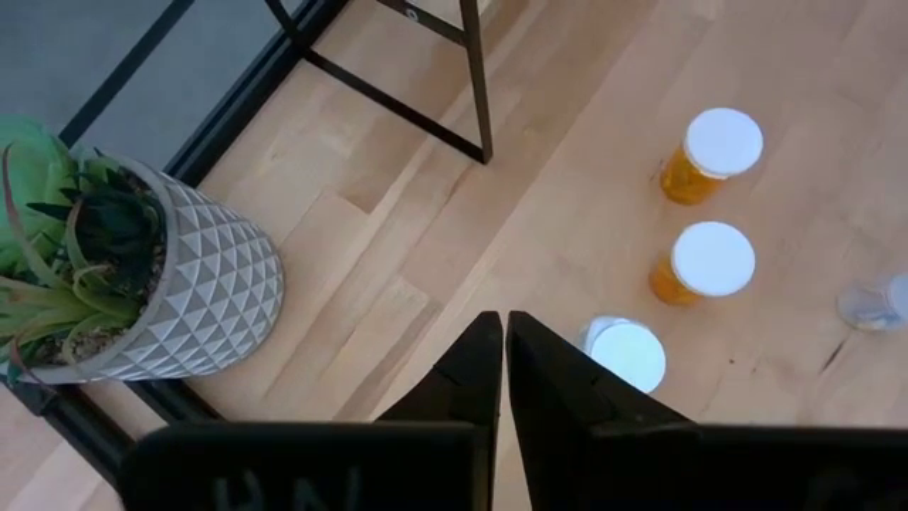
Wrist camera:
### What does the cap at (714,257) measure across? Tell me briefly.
4.6 cm wide.

